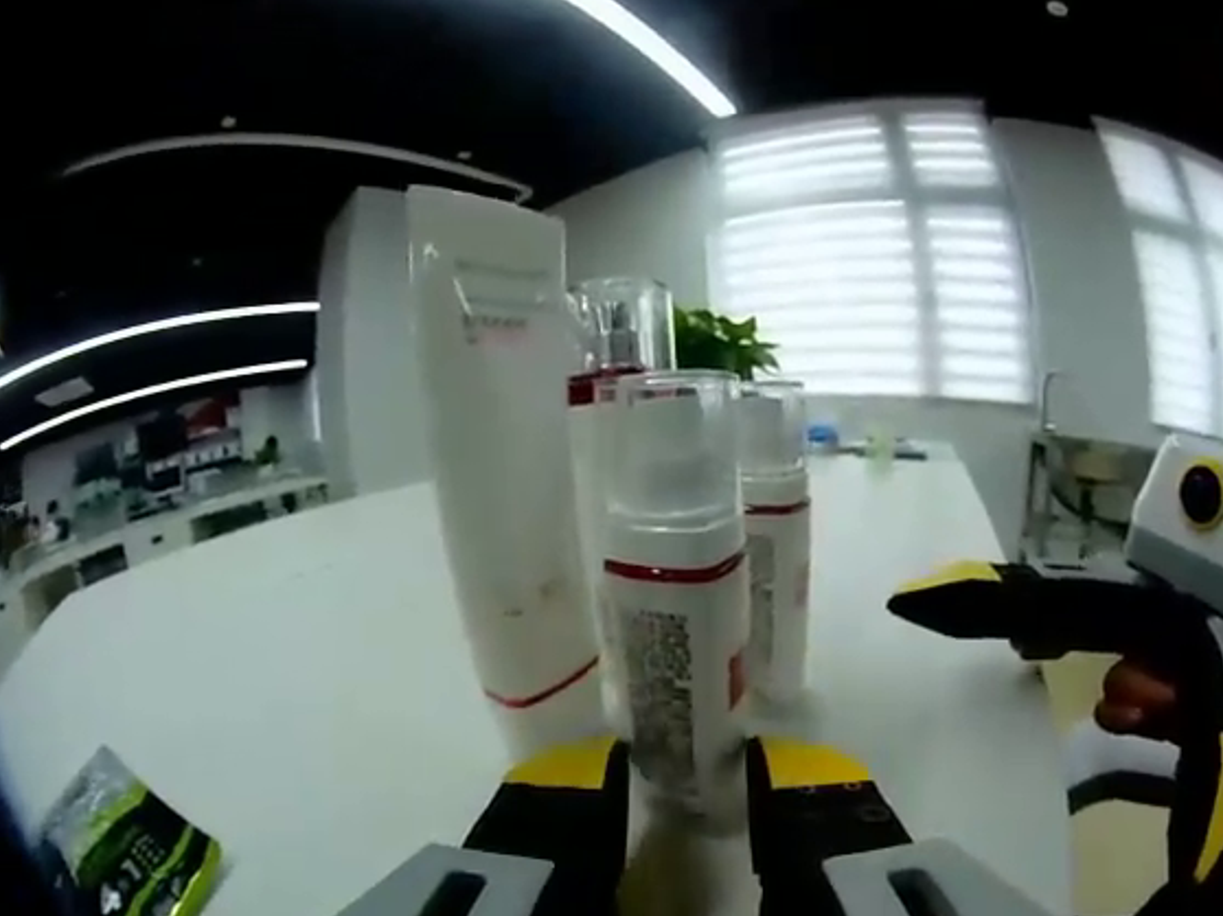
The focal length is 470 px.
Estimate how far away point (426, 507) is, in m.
0.676
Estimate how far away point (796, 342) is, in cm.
218.7
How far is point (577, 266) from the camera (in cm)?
268.0
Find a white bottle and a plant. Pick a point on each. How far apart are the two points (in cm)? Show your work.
White bottle: pixel (673, 533), depth ≈ 9.2 cm
Plant: pixel (717, 345), depth ≈ 90.4 cm
Offset across the image ≈ 38.6 cm
Depth offset = 90.4 - 9.2 = 81.2 cm
Distance = sqrt(offset across the image^2 + depth offset^2) = sqrt(38.6^2 + 81.2^2) = 89.9 cm
